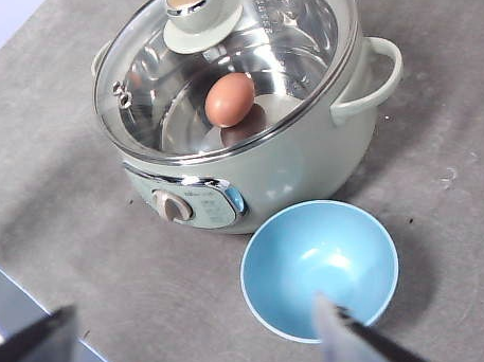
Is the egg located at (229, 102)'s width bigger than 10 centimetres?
no
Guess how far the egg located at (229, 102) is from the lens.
45.2 centimetres
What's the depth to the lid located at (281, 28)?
45.7 centimetres
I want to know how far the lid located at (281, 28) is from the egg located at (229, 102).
8.7 centimetres
